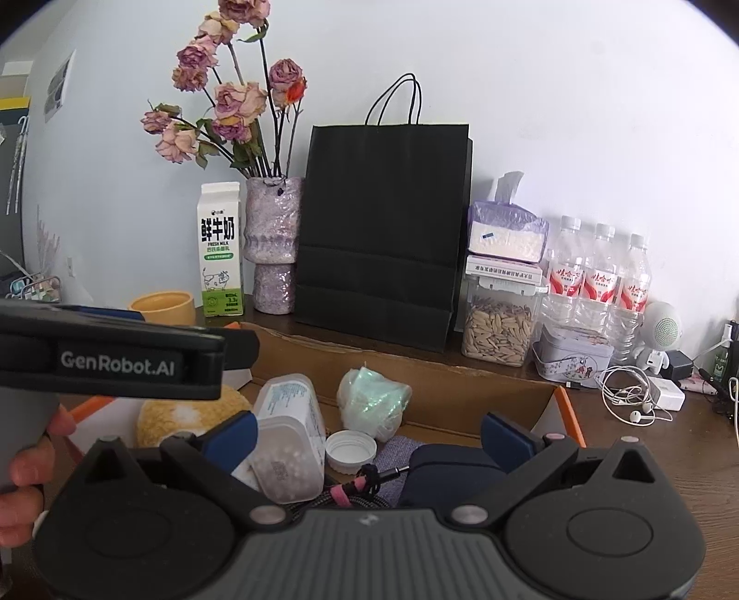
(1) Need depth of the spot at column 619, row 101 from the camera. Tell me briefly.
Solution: 357 millimeters from the camera.
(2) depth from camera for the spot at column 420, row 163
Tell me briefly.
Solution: Approximately 429 millimeters.
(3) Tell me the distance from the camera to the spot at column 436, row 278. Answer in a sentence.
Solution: The camera is 465 millimeters from the spot at column 436, row 278.
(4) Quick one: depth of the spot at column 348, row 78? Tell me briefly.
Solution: Depth: 506 millimeters.
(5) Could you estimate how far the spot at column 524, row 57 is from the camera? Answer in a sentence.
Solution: I'd estimate 392 millimeters.
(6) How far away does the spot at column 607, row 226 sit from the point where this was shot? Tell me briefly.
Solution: Maybe 425 millimeters.
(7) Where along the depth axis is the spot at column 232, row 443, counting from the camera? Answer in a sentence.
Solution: It's roughly 102 millimeters from the lens.
